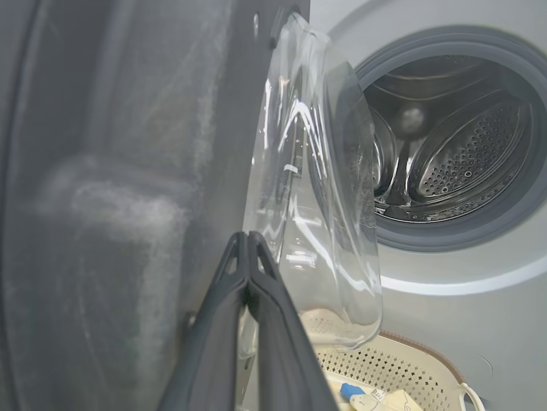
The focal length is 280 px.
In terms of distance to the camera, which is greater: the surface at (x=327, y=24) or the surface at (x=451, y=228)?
surface at (x=451, y=228)

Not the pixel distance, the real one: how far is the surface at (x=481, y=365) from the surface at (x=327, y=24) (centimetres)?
63.6

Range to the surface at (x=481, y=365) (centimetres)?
53.7

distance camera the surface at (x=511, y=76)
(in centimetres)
36.2

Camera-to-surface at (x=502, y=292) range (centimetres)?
46.4

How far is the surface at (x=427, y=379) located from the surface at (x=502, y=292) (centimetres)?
20.2

